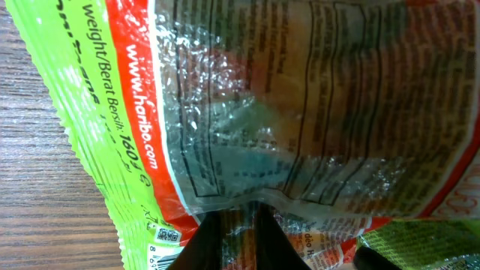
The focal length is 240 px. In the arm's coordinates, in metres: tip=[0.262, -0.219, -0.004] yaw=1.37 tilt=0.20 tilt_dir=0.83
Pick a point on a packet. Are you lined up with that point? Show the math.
Packet: at (292, 104)
Spot straight below the gripper: (238, 221)
Gap right in the picture ≈ 0.009 m
Gap up in the picture ≈ 0.057 m
Picture right, in the arm's axes = (cos(yaw), sin(yaw)) = (cos(1.37), sin(1.37)) = (0.199, 0.980)
Picture up, in the arm's axes = (-sin(yaw), cos(yaw)) = (-0.980, 0.199)
Move = gap right × picture right + gap up × picture up = 0.009 × (0.199, 0.980) + 0.057 × (-0.980, 0.199) = (-0.054, 0.020) m
Goal = tip + move = (0.262, -0.219) + (-0.054, 0.020) = (0.208, -0.199) m
Length of the move = √((-0.054)² + 0.020²) = 0.058 m
Lined up (within 0.02 m)? 0.058 ≥ 0.02, so no
